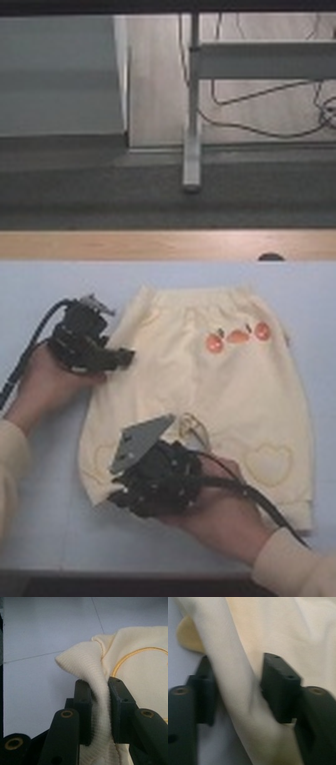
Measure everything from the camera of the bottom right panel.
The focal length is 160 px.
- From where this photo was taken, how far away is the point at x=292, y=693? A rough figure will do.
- 3 inches.
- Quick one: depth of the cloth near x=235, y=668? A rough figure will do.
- 4 inches.
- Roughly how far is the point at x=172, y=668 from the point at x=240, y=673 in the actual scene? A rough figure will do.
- 2 inches.
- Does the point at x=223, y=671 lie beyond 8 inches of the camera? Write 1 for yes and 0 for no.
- 0
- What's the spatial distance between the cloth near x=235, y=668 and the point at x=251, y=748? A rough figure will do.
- 2 inches.
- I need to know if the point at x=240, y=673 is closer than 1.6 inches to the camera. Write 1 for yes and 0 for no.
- 0
